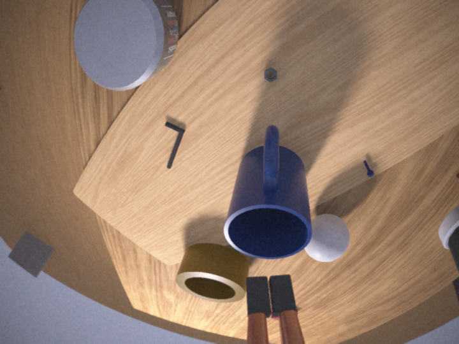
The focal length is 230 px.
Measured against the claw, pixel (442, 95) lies right.
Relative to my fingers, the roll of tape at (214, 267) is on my left.
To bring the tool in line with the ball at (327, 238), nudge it right.
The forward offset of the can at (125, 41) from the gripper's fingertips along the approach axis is ten centimetres.
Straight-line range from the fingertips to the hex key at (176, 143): fifteen centimetres.
